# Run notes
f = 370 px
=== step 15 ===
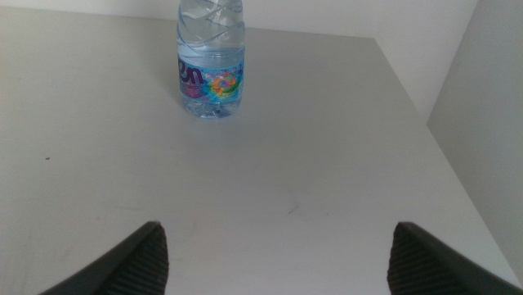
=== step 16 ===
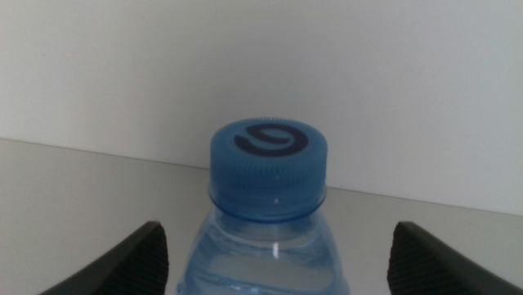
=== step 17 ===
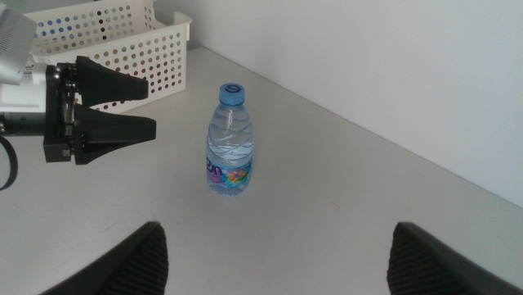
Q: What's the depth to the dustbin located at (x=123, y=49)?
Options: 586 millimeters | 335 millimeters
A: 586 millimeters
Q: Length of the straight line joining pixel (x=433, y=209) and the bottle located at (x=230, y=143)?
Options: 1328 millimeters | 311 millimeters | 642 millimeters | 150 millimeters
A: 311 millimeters
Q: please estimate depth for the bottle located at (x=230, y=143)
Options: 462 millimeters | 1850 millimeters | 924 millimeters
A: 462 millimeters
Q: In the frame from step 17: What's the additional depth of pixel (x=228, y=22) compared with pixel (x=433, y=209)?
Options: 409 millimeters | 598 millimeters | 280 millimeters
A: 280 millimeters
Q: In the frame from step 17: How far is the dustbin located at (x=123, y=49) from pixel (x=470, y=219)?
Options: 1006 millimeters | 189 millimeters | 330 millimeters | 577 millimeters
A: 577 millimeters
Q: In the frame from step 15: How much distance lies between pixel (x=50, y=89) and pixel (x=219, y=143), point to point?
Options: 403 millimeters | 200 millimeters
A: 200 millimeters
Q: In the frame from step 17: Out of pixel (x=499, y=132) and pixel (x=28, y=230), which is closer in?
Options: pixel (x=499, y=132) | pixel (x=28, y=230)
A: pixel (x=28, y=230)
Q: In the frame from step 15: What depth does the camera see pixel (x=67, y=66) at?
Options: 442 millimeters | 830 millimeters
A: 442 millimeters
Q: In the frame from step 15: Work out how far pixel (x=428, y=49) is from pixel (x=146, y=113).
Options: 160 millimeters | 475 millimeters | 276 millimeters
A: 475 millimeters
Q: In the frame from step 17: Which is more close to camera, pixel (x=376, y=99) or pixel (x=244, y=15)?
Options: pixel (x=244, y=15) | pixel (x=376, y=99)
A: pixel (x=376, y=99)
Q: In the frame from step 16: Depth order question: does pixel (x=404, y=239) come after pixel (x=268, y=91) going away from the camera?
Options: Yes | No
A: No
